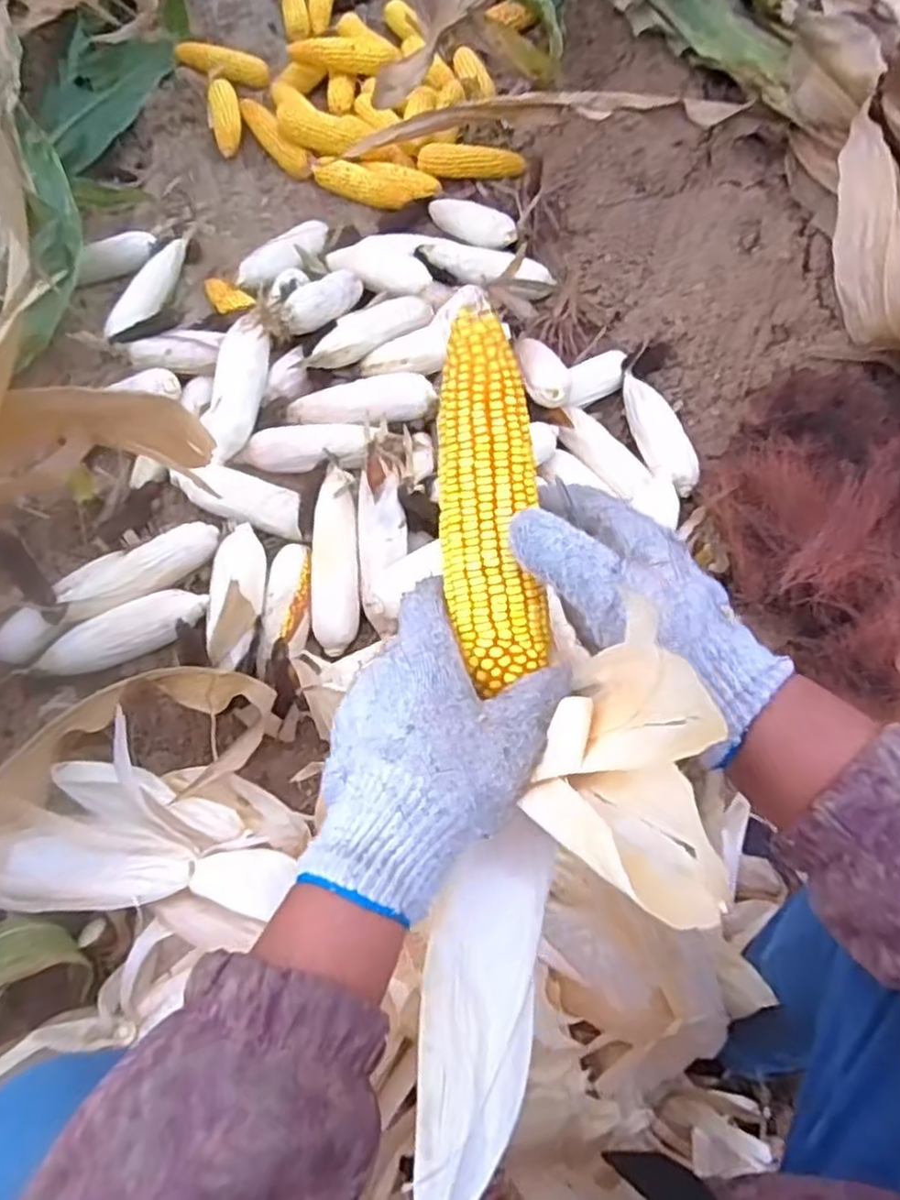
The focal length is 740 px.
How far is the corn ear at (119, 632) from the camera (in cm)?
86.5
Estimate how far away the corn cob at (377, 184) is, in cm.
129.0
